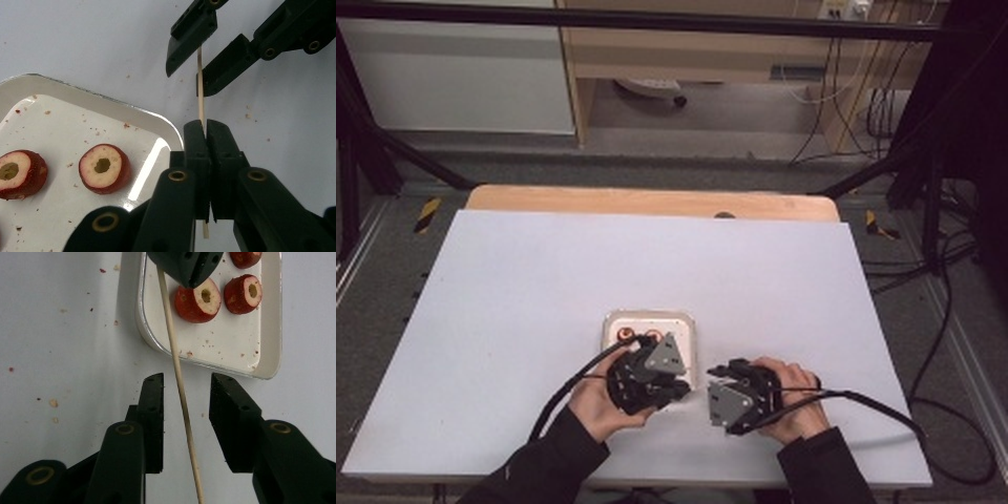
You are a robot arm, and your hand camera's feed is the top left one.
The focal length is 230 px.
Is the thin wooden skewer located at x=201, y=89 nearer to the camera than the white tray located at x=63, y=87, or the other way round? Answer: thin wooden skewer
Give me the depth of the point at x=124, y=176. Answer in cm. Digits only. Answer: 14
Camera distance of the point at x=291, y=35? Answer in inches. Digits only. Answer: 4
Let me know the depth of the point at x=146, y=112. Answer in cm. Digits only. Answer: 16
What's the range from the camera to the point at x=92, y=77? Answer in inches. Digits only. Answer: 8
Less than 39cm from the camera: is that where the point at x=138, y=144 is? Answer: Yep.
